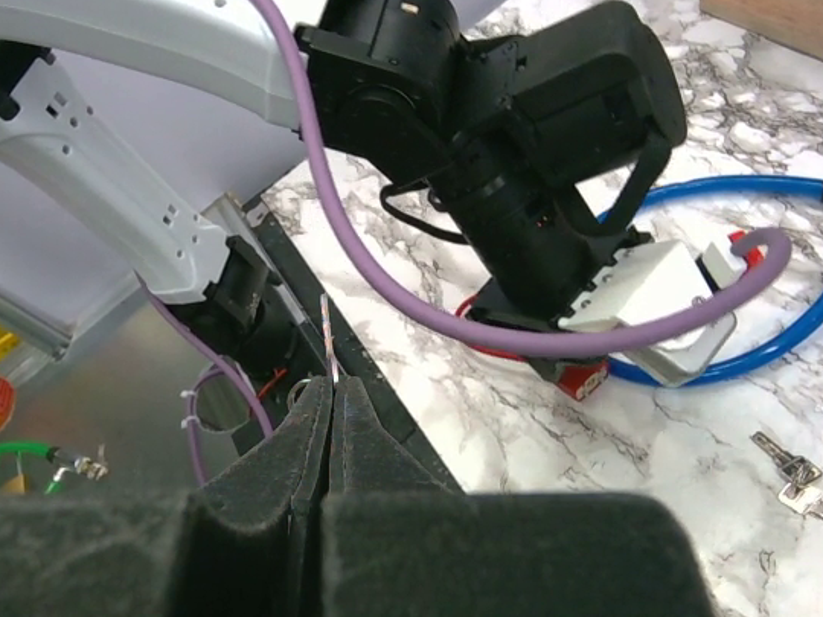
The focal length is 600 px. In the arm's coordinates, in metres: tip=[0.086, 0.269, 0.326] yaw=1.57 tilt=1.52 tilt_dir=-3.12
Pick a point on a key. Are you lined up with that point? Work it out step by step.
Key: pixel (803, 500)
Going straight down, the gripper lands at: (570, 611)
Offset right in the picture ≈ 0.147 m
Offset up in the picture ≈ 0.046 m
Picture right, in the arm's axes = (cos(yaw), sin(yaw)) = (cos(1.57), sin(1.57)) = (0.001, 1.000)
Picture up, in the arm's axes = (-sin(yaw), cos(yaw)) = (-1.000, 0.001)
Move = offset right × picture right + offset up × picture up = 0.147 × (0.001, 1.000) + 0.046 × (-1.000, 0.001) = (-0.046, 0.147) m
Target = tip + move = (0.086, 0.269) + (-0.046, 0.147) = (0.040, 0.416) m
Length of the move = √((-0.046)² + 0.147²) = 0.154 m
Lined up (within 0.02 m)? 0.154 ≥ 0.02, so no
